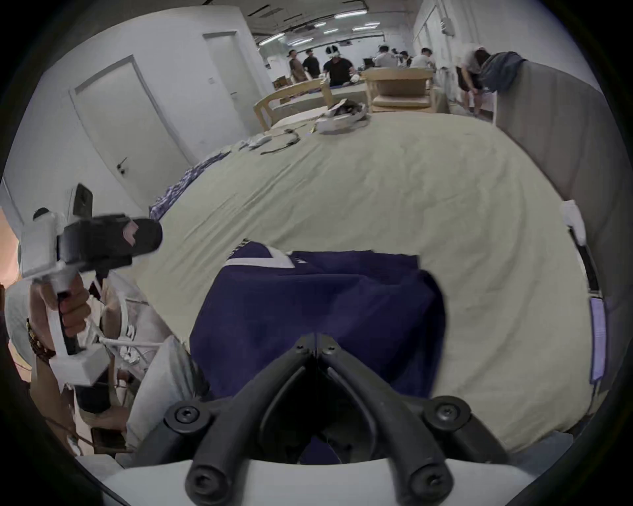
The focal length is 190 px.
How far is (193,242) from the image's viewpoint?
0.438 m

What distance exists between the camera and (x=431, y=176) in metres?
0.332

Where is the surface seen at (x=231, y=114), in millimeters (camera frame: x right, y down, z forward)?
(-1292, -2122, 2151)

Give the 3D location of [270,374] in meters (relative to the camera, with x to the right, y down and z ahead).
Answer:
(-0.019, 0.049, 0.065)

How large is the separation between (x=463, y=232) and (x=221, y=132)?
9.852ft

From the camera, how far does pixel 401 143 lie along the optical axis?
1.492 ft

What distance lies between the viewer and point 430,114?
2.028ft

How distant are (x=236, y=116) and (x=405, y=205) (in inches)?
124.42

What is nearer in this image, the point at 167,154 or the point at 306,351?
the point at 306,351

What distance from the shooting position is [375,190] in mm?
347

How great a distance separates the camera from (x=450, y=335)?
0.167 meters

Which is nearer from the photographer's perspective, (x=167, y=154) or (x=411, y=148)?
(x=411, y=148)

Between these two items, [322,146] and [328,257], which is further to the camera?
[322,146]

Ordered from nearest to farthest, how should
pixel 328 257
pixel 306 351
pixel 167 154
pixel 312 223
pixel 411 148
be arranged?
pixel 306 351 < pixel 328 257 < pixel 312 223 < pixel 411 148 < pixel 167 154

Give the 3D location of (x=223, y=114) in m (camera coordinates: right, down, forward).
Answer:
(-1.370, -2.049, 2.027)

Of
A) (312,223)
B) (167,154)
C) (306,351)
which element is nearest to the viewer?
(306,351)

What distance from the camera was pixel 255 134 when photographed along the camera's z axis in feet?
8.941

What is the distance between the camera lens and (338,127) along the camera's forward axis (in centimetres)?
60.6

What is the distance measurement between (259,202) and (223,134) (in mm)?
2637

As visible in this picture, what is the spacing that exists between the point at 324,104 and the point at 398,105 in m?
0.885

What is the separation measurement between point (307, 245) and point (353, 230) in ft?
0.263

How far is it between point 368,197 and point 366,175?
8.4 cm

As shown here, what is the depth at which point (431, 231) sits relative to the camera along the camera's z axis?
10.06 inches
